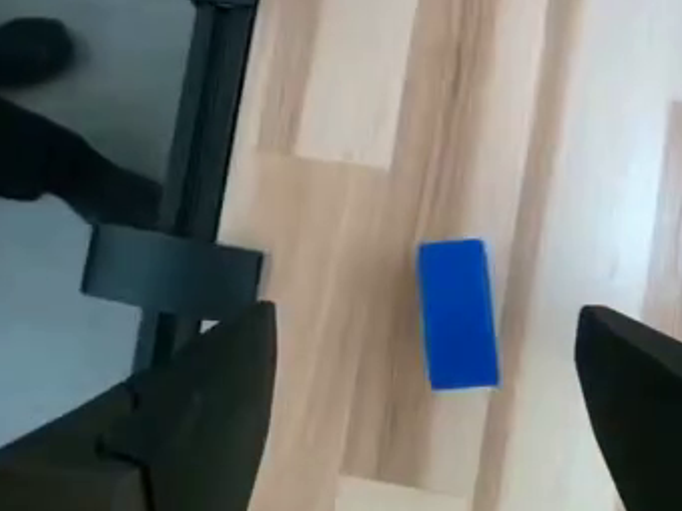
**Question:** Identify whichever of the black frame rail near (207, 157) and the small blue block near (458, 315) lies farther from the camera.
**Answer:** the black frame rail

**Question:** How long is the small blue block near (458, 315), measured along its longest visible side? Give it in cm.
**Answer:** 3.4 centimeters

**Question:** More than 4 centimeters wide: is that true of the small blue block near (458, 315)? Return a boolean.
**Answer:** false

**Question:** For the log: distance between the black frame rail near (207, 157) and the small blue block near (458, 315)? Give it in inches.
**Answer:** 4.4 inches

